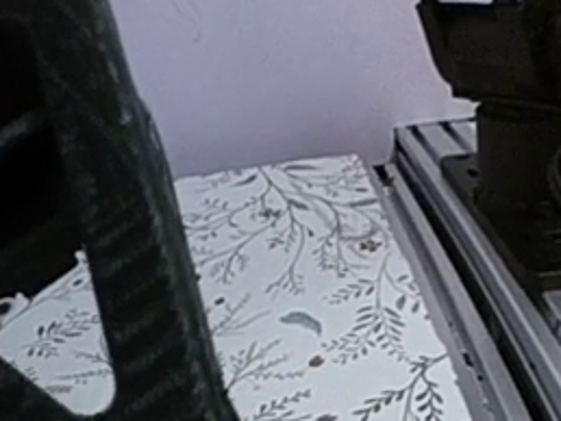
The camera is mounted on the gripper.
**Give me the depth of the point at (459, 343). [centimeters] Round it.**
About 35 cm.

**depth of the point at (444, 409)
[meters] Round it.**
Around 0.29 m.

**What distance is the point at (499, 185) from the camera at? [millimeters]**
434 mm.

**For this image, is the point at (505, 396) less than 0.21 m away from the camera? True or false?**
false

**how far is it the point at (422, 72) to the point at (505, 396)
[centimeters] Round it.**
It's about 37 cm.

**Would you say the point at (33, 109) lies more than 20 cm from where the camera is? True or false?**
false

